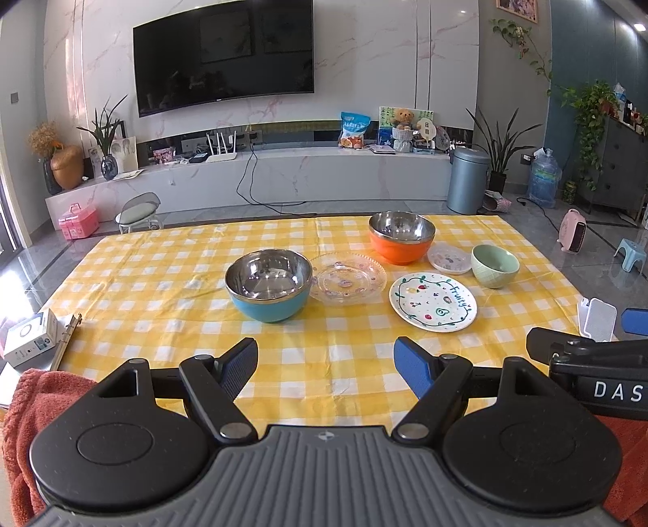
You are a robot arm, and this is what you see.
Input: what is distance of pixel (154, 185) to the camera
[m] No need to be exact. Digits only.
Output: 1.71
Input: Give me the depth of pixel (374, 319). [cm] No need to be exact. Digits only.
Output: 44
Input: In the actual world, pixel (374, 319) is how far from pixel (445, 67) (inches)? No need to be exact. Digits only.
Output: 80
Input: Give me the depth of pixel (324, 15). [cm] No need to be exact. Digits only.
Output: 139
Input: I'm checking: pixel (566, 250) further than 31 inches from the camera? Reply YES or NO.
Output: YES
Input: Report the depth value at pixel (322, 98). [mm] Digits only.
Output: 1730
